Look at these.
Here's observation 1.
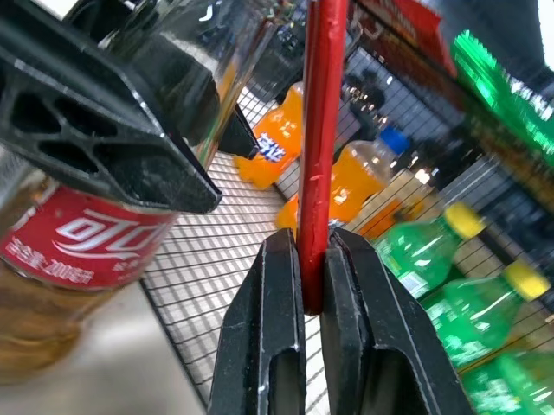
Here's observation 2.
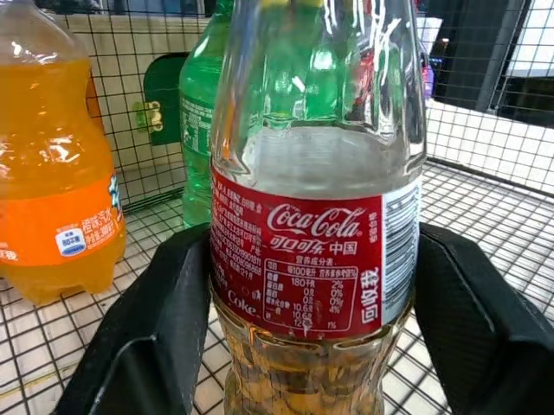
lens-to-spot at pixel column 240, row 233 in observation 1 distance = 33.1 centimetres.
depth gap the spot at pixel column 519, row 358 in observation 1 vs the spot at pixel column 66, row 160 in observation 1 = 17.7 centimetres.
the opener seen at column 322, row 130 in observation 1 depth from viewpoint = 7.6 centimetres.
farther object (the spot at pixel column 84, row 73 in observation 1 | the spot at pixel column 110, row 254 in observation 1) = The spot at pixel column 110, row 254 in observation 1.
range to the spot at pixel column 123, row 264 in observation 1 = 10.8 centimetres.
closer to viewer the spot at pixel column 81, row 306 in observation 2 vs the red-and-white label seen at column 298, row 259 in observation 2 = The red-and-white label seen at column 298, row 259 in observation 2.
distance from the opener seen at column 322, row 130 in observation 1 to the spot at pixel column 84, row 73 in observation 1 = 4.8 centimetres.
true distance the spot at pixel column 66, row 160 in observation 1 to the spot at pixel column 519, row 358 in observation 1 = 31.2 centimetres.
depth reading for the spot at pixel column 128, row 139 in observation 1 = 6.7 centimetres.
